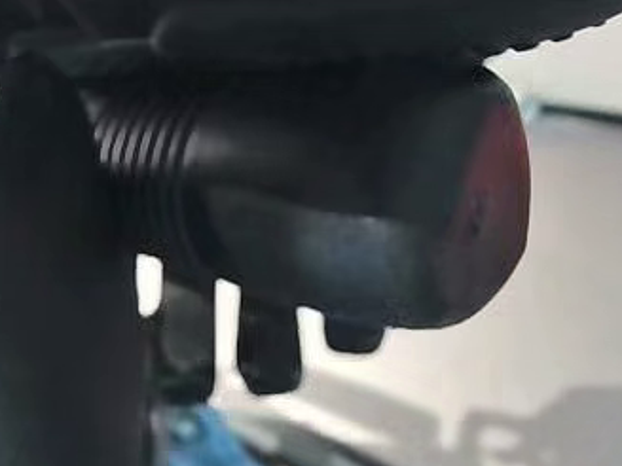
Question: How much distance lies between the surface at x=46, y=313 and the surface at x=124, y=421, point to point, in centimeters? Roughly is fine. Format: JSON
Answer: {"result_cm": 3}

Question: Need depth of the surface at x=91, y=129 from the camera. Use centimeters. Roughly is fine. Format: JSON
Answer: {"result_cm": 7}

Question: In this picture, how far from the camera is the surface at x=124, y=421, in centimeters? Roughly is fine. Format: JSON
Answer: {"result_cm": 8}

